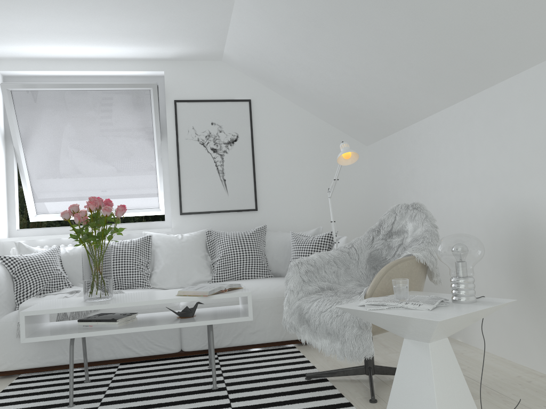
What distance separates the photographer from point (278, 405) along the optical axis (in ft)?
7.56

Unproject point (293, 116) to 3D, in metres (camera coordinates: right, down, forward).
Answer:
(0.20, -0.86, 4.61)

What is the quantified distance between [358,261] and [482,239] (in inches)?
32.0

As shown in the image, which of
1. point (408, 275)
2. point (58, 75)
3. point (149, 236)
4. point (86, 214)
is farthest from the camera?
point (58, 75)

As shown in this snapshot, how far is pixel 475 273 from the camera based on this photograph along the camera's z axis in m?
3.07

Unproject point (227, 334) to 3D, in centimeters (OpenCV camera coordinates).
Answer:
(-31, 91, 330)

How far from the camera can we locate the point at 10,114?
413cm

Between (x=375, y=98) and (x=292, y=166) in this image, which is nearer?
(x=375, y=98)

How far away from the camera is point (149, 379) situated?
2.83 m

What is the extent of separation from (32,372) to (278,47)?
2888 mm

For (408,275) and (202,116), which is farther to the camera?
(202,116)

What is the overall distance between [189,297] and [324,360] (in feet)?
3.33

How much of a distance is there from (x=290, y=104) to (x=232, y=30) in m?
1.04

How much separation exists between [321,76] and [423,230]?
5.52 ft

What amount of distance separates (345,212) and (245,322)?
5.78 feet

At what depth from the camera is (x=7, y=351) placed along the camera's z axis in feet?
9.96

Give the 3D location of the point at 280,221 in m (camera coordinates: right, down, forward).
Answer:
(0.07, 0.17, 4.52)

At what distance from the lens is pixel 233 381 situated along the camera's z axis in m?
2.70

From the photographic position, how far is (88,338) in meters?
3.13

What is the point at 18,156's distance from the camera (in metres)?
4.30

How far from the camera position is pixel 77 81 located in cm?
439

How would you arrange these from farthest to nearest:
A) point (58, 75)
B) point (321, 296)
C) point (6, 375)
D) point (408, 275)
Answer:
point (58, 75), point (6, 375), point (321, 296), point (408, 275)

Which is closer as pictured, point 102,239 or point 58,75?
point 102,239
